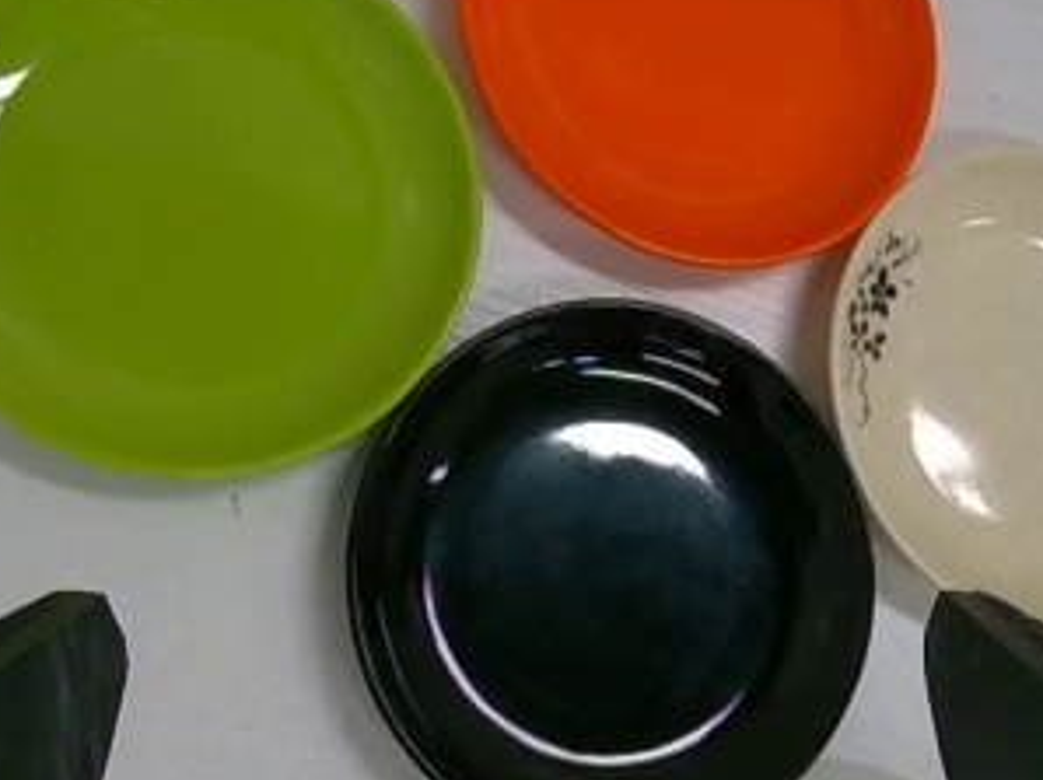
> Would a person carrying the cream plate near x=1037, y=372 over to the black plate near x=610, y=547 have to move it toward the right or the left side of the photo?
Left
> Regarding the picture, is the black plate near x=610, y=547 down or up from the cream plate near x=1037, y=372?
Down
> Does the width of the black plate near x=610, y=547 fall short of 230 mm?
Yes
